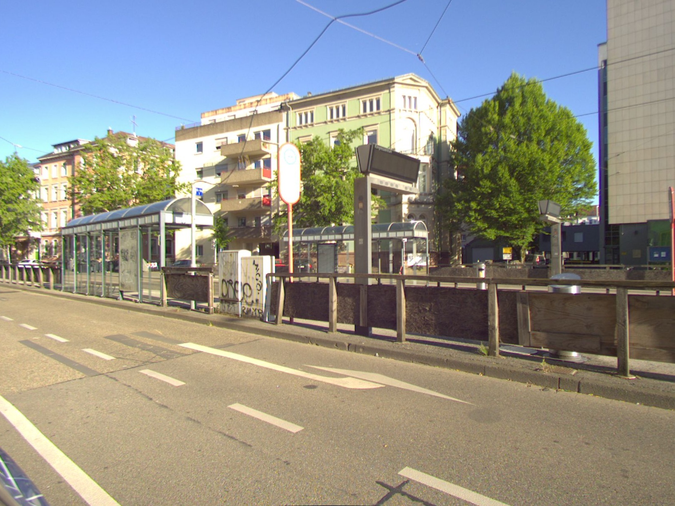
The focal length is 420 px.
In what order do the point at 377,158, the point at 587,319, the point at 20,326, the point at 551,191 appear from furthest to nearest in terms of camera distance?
the point at 551,191 → the point at 20,326 → the point at 377,158 → the point at 587,319

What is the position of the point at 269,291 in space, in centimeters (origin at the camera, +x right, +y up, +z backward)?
(-141, -77, -878)

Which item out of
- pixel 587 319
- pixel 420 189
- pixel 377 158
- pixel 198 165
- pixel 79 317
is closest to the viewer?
pixel 587 319

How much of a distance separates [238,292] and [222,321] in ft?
2.28

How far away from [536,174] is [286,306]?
85.1 ft

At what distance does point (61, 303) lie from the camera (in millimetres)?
14069

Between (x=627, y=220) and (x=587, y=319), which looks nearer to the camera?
(x=587, y=319)

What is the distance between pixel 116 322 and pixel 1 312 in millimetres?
4946

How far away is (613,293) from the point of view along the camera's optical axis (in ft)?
15.5

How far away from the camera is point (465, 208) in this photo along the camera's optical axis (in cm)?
3029

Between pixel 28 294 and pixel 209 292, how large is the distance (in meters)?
13.5

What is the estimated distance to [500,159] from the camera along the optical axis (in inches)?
1217

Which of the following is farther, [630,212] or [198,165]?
[198,165]

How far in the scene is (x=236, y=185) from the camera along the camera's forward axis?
4279cm

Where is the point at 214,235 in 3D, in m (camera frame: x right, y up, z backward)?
(-11.52, 1.54, -39.29)

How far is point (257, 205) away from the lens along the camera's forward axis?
4030cm

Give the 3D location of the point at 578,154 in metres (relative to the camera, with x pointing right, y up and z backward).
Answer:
(17.62, 6.99, -30.97)

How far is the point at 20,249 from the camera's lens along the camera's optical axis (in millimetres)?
63267

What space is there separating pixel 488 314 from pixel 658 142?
35520 millimetres

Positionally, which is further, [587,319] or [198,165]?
[198,165]

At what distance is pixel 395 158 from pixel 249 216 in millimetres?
36410

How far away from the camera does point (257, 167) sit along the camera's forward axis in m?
43.7

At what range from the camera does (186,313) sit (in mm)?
10078
